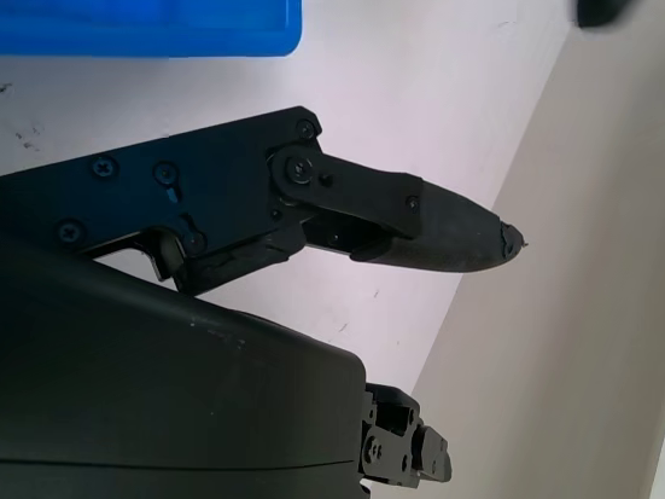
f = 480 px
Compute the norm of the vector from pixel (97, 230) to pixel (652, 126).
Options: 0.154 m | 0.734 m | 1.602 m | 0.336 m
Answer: 0.734 m
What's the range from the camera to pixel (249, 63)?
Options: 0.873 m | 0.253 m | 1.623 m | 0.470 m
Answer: 0.253 m
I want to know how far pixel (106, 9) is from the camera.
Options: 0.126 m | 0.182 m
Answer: 0.182 m
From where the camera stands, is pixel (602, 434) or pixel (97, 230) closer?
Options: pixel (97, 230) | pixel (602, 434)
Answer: pixel (97, 230)
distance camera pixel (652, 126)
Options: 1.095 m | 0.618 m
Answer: 0.618 m
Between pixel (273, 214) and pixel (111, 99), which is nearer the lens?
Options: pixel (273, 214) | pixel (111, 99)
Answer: pixel (273, 214)
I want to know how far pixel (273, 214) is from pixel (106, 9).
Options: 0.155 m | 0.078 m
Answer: 0.155 m
